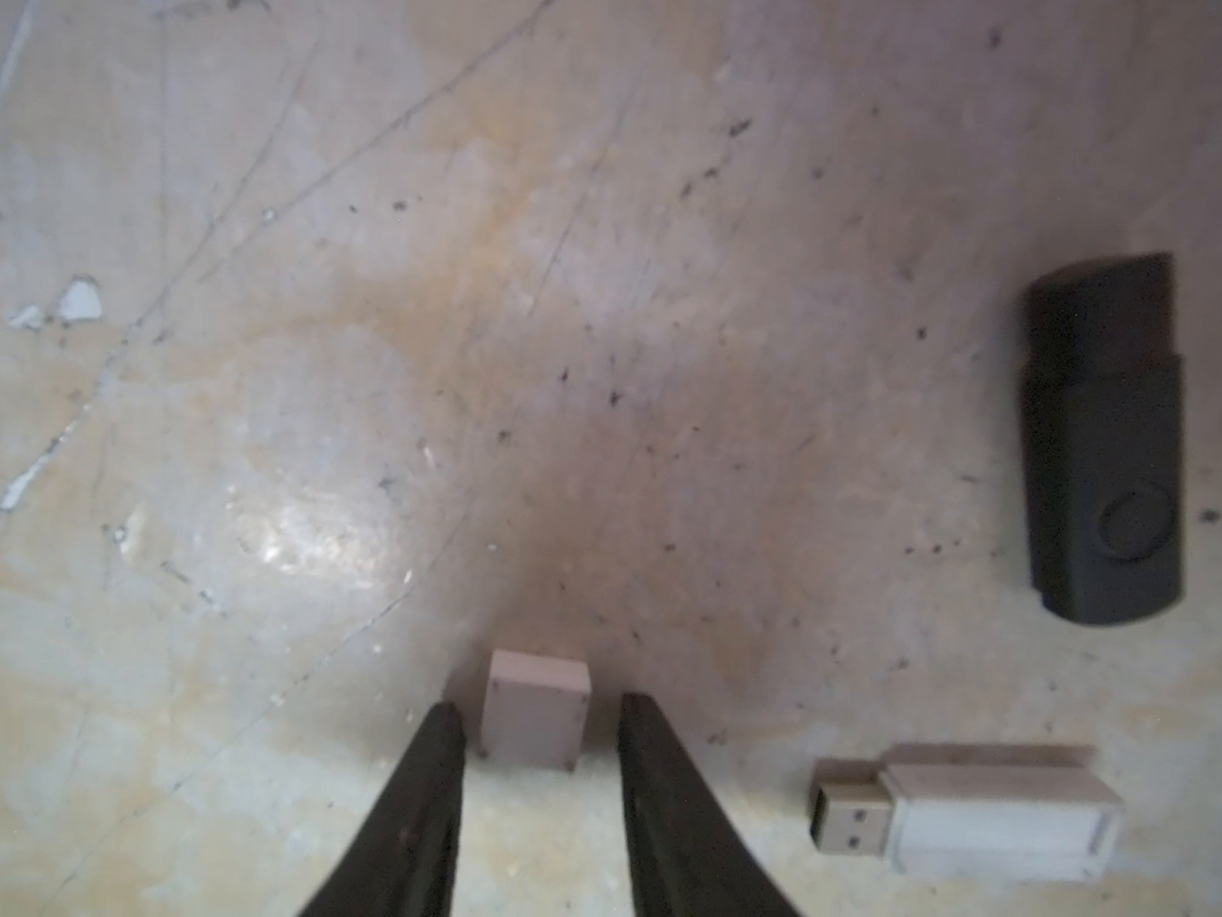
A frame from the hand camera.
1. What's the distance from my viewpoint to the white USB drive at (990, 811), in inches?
3.8 inches
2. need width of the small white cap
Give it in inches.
0.7 inches
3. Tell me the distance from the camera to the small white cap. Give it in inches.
3.5 inches
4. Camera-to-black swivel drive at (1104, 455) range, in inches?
3.1 inches
